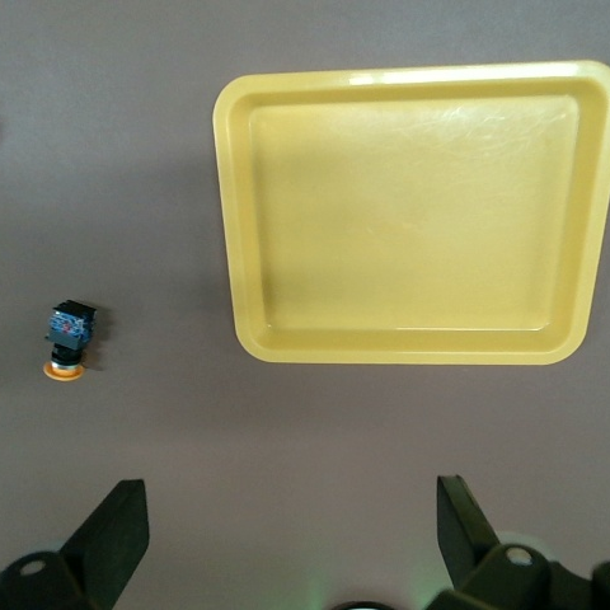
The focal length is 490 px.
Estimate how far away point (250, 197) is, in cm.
45.6
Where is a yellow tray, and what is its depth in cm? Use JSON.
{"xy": [240, 229], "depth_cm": 44.8}
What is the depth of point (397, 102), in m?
0.42
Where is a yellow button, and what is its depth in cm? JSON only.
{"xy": [67, 336], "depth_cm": 50.4}
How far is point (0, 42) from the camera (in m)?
0.43
